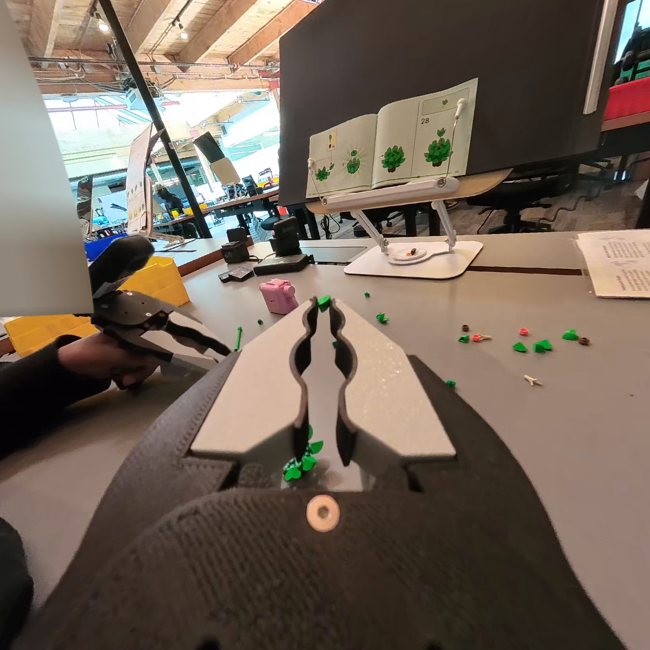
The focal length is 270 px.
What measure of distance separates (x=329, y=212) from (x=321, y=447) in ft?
1.319

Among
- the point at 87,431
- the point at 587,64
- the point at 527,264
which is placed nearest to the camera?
the point at 587,64

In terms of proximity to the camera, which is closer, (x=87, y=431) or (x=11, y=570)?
(x=11, y=570)

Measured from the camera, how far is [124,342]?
291 mm

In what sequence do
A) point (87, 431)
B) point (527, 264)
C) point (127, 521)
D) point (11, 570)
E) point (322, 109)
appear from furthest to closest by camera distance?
point (322, 109) > point (527, 264) > point (87, 431) > point (11, 570) > point (127, 521)

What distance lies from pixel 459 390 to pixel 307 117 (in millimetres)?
508

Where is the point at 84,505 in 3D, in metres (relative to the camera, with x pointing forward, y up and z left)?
(0.232, -0.154, 0.205)

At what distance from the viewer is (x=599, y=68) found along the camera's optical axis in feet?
0.832

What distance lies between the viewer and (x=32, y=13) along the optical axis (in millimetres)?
3516

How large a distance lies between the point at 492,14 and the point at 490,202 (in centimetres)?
188.3

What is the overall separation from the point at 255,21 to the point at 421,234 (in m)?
5.450

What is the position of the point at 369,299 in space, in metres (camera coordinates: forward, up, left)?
(0.426, 0.039, -0.070)

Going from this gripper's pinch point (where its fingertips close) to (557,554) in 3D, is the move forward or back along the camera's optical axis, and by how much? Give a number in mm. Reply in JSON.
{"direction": "back", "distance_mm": 104}

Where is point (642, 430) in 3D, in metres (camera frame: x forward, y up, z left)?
(0.178, -0.069, -0.208)

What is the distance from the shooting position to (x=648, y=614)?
11.8 cm

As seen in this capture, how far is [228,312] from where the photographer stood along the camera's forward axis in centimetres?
51.8

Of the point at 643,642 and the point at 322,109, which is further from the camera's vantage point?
the point at 322,109

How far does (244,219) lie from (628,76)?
3.558m

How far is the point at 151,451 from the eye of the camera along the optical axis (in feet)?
0.209

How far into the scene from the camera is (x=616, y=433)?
18.1 cm

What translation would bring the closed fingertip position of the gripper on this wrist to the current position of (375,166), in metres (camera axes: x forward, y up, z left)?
(0.250, 0.219, -0.075)

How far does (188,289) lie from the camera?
716 mm

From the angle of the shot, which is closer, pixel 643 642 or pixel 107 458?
pixel 643 642

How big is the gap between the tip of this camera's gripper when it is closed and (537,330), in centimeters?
25.5

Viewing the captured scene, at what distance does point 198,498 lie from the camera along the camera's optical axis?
56mm

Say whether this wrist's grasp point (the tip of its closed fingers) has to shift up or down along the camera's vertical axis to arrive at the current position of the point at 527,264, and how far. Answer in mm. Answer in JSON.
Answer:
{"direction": "up", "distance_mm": 75}

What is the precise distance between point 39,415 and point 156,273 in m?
0.314
